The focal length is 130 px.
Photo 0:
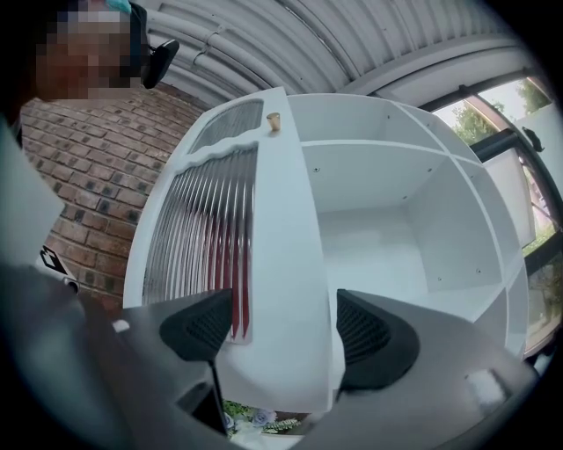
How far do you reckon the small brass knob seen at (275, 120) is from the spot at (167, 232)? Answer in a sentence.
The estimated distance from the spot at (167, 232) to the small brass knob seen at (275, 120) is 0.178 m.
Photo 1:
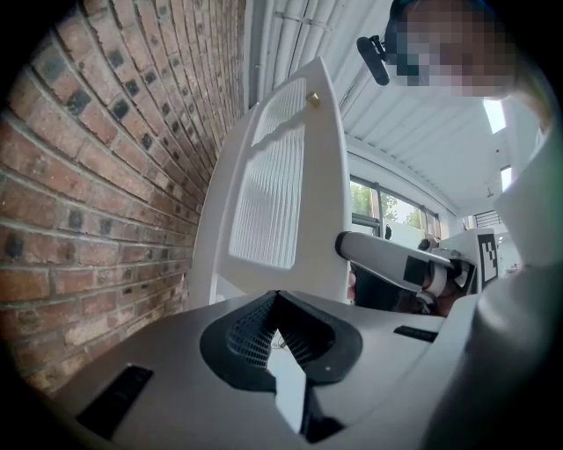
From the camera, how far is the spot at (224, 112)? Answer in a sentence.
The camera sees the spot at (224, 112) at a depth of 0.647 m.
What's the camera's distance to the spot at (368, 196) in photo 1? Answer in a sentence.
The depth at the spot at (368, 196) in photo 1 is 1.991 m.
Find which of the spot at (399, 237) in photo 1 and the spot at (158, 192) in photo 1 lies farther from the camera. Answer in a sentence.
For the spot at (399, 237) in photo 1 versus the spot at (158, 192) in photo 1, the deeper object is the spot at (399, 237) in photo 1.
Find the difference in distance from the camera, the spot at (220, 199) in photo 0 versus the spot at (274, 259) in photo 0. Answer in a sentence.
Behind the spot at (274, 259) in photo 0, at a greater camera distance, sits the spot at (220, 199) in photo 0, by 0.033 m.
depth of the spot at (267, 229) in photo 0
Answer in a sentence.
The distance between the lens and the spot at (267, 229) in photo 0 is 0.101 m.
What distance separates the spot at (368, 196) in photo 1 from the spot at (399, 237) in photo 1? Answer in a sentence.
From the spot at (368, 196) in photo 1 to the spot at (399, 237) in photo 1 it is 0.965 m.
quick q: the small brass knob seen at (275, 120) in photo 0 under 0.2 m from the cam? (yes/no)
Yes
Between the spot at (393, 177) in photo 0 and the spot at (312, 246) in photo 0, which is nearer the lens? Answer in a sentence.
Of the spot at (312, 246) in photo 0 and the spot at (393, 177) in photo 0, the shallower in depth is the spot at (312, 246) in photo 0.
